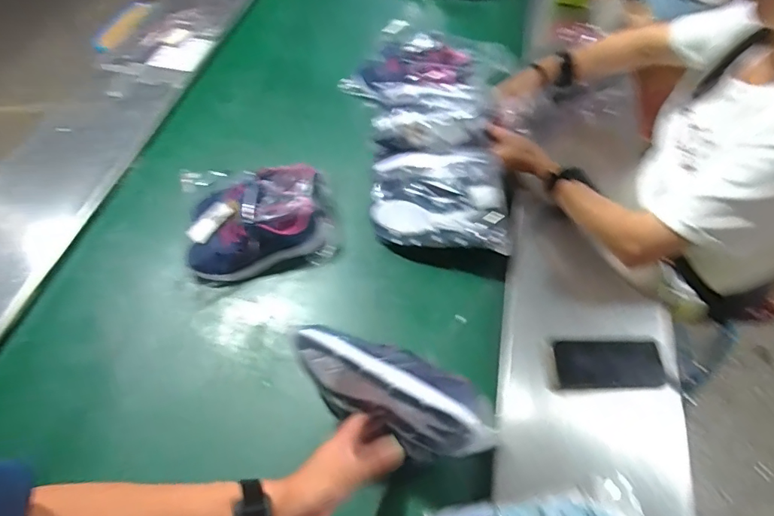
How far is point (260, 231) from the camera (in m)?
0.81
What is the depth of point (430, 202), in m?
0.81
